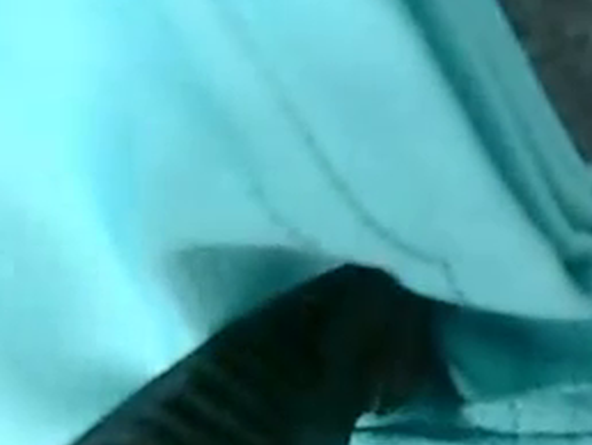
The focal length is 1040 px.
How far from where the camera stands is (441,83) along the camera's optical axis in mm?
91

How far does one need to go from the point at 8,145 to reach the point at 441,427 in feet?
0.19

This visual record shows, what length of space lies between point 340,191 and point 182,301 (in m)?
0.03

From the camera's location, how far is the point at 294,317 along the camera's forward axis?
114mm

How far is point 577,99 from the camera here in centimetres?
9.5

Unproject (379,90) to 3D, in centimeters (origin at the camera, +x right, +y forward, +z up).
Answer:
(0.7, 9.3, 1.2)

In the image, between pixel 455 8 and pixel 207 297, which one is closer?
pixel 455 8

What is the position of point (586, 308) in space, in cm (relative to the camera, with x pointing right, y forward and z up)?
(3.0, 10.6, -0.9)

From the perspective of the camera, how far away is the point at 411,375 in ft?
0.40

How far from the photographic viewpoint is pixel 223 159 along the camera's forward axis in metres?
0.11

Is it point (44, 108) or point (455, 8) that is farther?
point (44, 108)

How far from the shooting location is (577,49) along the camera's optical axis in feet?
0.30

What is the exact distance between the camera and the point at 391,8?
0.09 metres

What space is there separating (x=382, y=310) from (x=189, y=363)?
2.2 cm

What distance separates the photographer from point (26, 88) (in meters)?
0.11

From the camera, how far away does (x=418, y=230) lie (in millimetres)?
104

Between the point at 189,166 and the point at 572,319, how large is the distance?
43 mm

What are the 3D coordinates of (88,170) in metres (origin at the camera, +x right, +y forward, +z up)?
(-0.021, 0.114, 0.006)
